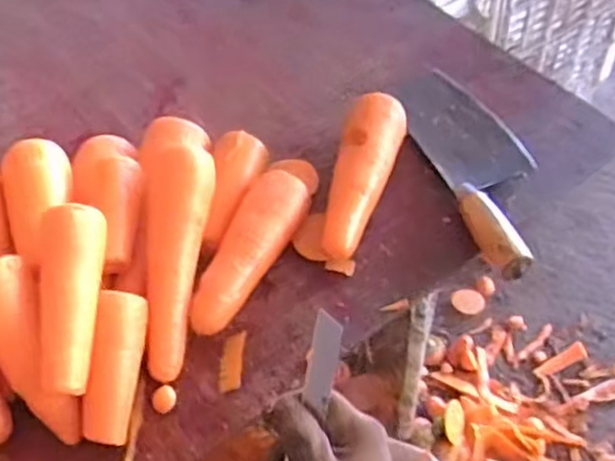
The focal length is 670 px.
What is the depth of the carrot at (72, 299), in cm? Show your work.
Edge pixels: (76, 203), (59, 394)
Physical span: about 13.9 cm
Apparent span = sqrt((76 - 59)^2 + (394 - 203)^2) = 192 px
Depth = focal length * physical span / apparent span = 670 * 13.9 / 192 = 48.5 cm
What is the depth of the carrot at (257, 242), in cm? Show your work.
Edge pixels: (293, 175), (195, 333)
Physical span: about 15.8 cm
Apparent span = sqrt((293 - 195)^2 + (333 - 175)^2) = 186 px
Depth = focal length * physical span / apparent span = 670 * 15.8 / 186 = 56.9 cm
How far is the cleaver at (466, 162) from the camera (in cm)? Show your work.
Edge pixels: (417, 76), (530, 265)
Physical span: about 20.5 cm
Apparent span = sqrt((530 - 417)^2 + (265 - 76)^2) = 220 px
Depth = focal length * physical span / apparent span = 670 * 20.5 / 220 = 62.4 cm
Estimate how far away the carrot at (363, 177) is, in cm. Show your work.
Edge pixels: (392, 96), (327, 265)
Physical span: about 16.2 cm
Apparent span = sqrt((392 - 327)^2 + (265 - 96)^2) = 181 px
Depth = focal length * physical span / apparent span = 670 * 16.2 / 181 = 60.0 cm
